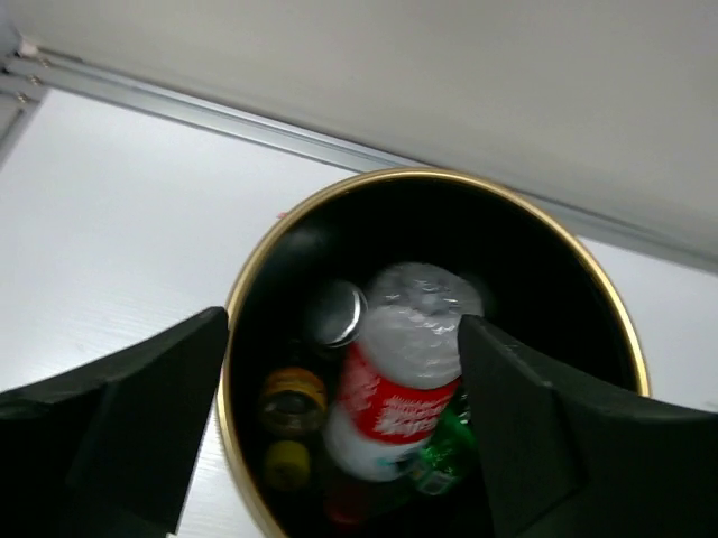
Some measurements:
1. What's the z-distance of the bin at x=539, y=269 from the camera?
27.8 cm
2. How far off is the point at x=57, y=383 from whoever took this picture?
8.3 cm
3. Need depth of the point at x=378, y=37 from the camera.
43.8 cm
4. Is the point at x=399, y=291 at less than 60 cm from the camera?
yes
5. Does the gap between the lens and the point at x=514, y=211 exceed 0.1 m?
yes
